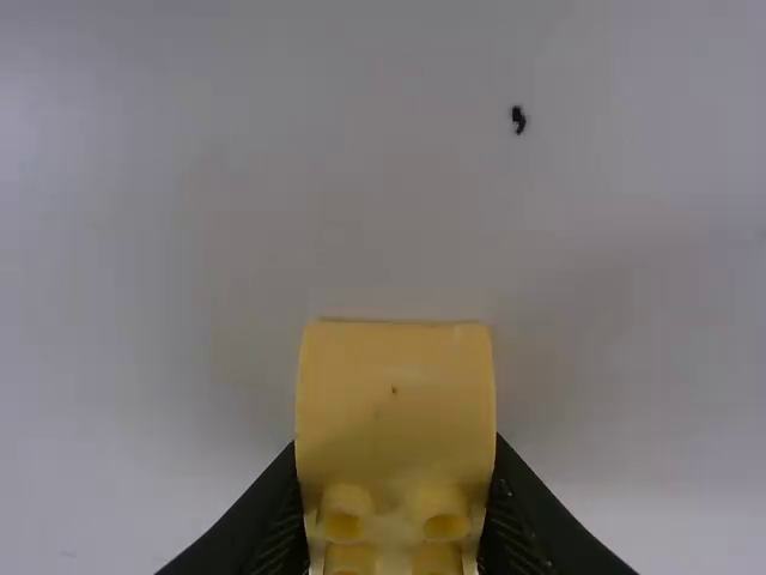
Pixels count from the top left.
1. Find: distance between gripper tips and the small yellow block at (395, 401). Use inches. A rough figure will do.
1 in.
